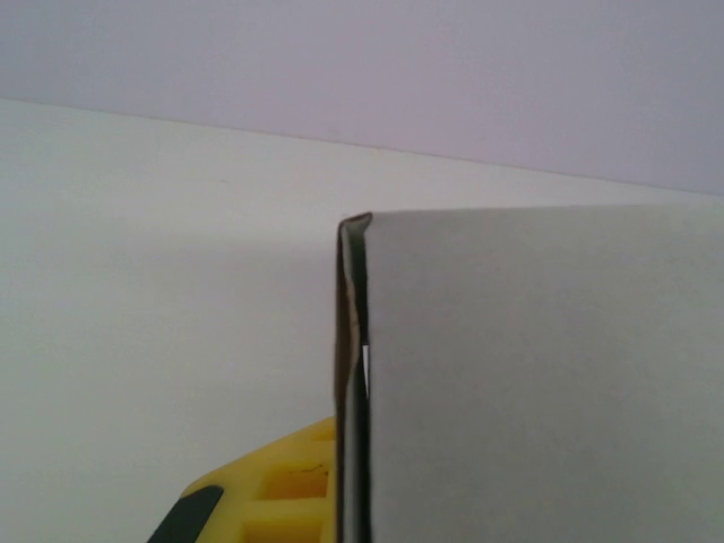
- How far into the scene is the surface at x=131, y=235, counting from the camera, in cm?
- Estimated at 32.0 centimeters.
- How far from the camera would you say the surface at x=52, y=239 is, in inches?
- Roughly 12.0 inches from the viewpoint.
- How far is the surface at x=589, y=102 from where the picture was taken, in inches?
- Depth: 18.3 inches.
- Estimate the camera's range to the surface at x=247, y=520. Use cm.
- 5.8 centimeters or so.
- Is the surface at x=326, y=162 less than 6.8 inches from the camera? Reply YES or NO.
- NO
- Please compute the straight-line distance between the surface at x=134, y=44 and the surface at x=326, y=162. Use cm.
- roughly 21.8 centimeters
